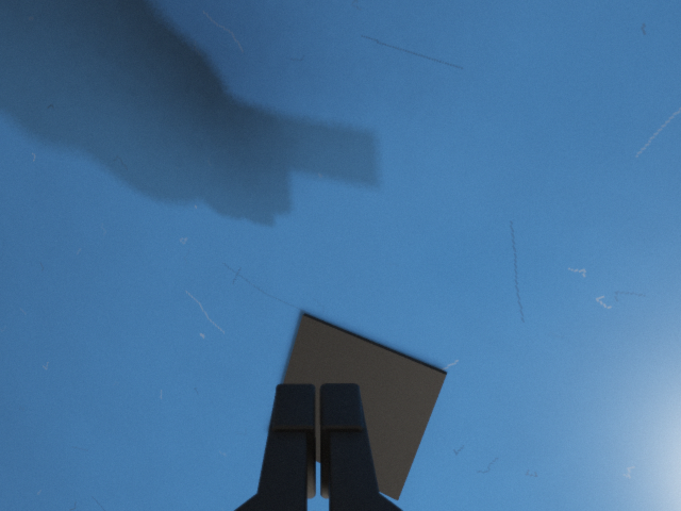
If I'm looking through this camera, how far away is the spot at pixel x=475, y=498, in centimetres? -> 23.1 centimetres
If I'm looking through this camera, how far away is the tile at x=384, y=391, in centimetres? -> 23.0 centimetres
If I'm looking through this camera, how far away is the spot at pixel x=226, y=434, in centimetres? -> 26.2 centimetres
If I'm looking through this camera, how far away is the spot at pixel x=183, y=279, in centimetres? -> 25.1 centimetres
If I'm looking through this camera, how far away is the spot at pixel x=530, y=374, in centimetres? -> 21.3 centimetres
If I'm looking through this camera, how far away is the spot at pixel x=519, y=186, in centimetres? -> 20.1 centimetres
